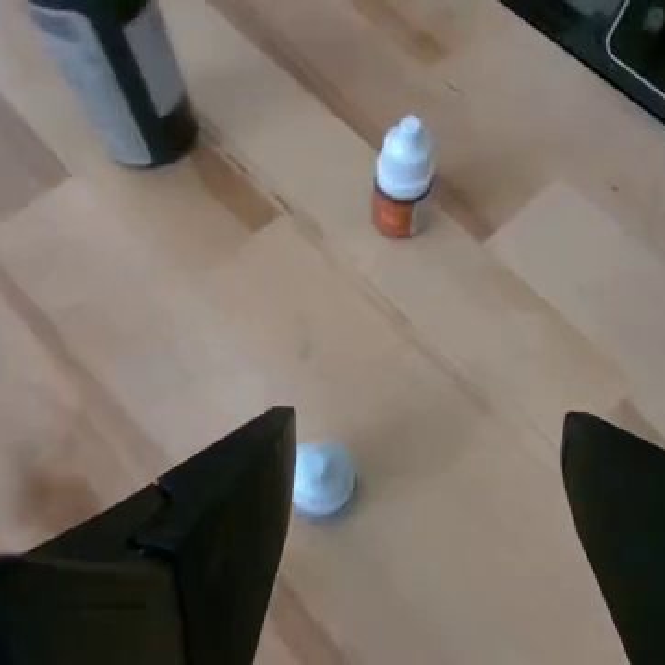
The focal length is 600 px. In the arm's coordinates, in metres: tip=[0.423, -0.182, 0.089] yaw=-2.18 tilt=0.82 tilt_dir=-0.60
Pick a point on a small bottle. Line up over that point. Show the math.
Small bottle: pixel (324, 479)
Where the gripper would land: (425, 514)
Error right in the picture ≈ -0.024 m
Error up in the picture ≈ -0.001 m
Picture right, in the arm's axes = (cos(yaw), sin(yaw)) = (cos(-2.18), sin(-2.18)) = (-0.572, -0.820)
Picture up, in the arm's axes = (-sin(yaw), cos(yaw)) = (0.820, -0.572)
Move = error right × picture right + error up × picture up = -0.024 × (-0.572, -0.820) + (-0.001) × (0.820, -0.572) = (0.013, 0.020) m
Target = tip + move = (0.423, -0.182) + (0.013, 0.020) = (0.436, -0.162) m
Length of the move = √(0.013² + 0.020²) = 0.024 m
Lined up before moving (within 0.02 m)? 0.024 ≥ 0.02, so no
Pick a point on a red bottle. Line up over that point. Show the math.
Red bottle: pixel (401, 180)
Where the gripper would land: (425, 514)
Error right in the picture ≈ -0.006 m
Error up in the picture ≈ 0.091 m
Picture right, in the arm's axes = (cos(yaw), sin(yaw)) = (cos(-2.18), sin(-2.18)) = (-0.572, -0.820)
Picture up, in the arm's axes = (-sin(yaw), cos(yaw)) = (0.820, -0.572)
Move = error right × picture right + error up × picture up = -0.006 × (-0.572, -0.820) + 0.091 × (0.820, -0.572) = (0.078, -0.047) m
Target = tip + move = (0.423, -0.182) + (0.078, -0.047) = (0.501, -0.229) m
Length of the move = √(0.078² + (-0.047)²) = 0.091 m
Lined up before moving (within 0.02 m)? 0.091 ≥ 0.02, so no
